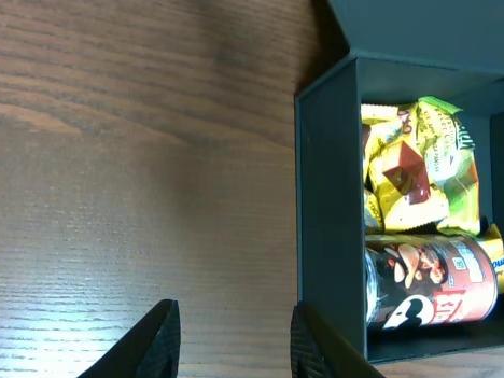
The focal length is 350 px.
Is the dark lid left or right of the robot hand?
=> right
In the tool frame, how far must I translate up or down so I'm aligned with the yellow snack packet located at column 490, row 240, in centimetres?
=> 9.0 down
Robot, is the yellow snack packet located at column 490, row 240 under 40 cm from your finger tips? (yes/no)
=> yes
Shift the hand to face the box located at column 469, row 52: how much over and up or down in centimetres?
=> 16.1 to the right, then 5.5 up
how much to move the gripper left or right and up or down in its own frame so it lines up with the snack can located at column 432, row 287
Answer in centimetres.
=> 12.6 to the right, then 7.7 down
